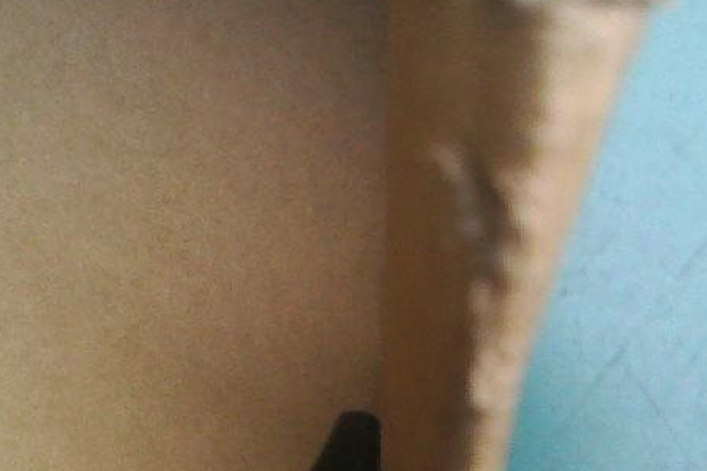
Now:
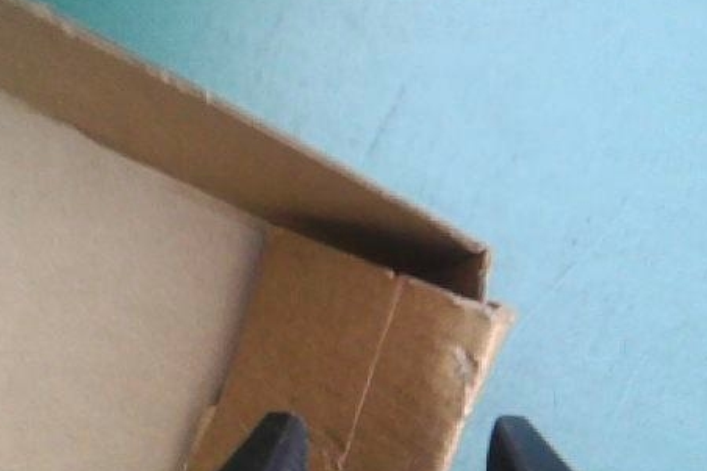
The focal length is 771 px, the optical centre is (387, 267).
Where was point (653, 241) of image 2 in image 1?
out of view
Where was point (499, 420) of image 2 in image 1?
on the gripper
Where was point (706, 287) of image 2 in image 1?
out of view
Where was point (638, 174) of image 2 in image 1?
out of view
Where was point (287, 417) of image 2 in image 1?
on the gripper
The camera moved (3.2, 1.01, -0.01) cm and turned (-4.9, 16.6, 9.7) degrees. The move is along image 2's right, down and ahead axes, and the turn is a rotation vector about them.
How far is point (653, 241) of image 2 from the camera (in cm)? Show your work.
Match in image 1: out of view, so can't triangulate
Depth by eye ≈ 27.1 cm
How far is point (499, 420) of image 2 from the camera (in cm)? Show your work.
Match in image 1: it moves with the camera, so can't triangulate
Depth by eye ≈ 11.6 cm
